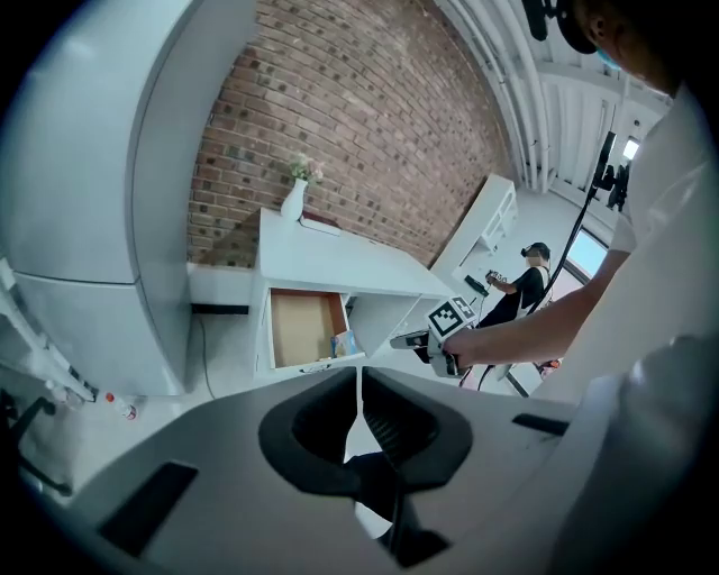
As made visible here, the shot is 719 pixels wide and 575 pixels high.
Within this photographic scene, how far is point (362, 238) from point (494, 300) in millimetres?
2719

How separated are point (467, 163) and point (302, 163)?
1680 mm

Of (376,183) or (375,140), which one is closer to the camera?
(375,140)

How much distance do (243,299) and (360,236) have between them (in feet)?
3.232

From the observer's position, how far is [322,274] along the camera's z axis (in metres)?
0.567

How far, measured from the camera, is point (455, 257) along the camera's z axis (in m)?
1.902

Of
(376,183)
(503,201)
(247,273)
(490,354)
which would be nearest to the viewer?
(490,354)

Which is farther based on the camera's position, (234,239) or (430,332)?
(234,239)

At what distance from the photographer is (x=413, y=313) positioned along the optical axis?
142.6 cm

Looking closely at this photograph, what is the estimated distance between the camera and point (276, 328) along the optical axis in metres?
0.588

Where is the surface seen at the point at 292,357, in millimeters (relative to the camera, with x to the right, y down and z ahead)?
(-257, 271, 573)

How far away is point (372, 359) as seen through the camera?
1370 millimetres

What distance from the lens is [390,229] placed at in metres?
1.438

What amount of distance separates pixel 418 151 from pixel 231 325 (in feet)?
6.143

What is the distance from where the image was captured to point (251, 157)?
0.636 m

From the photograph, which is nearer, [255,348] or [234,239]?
[255,348]

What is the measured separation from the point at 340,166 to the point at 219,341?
1333 millimetres

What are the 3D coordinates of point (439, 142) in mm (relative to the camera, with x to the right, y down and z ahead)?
(633, -1167, 1071)

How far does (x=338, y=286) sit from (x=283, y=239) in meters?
0.297

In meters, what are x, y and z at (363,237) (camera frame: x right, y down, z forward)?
(0.009, -0.371, 1.304)

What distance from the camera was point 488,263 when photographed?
101.76 inches

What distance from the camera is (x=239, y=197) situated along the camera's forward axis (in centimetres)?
72.6

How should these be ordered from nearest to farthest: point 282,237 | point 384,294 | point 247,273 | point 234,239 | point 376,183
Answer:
point 282,237
point 234,239
point 247,273
point 376,183
point 384,294
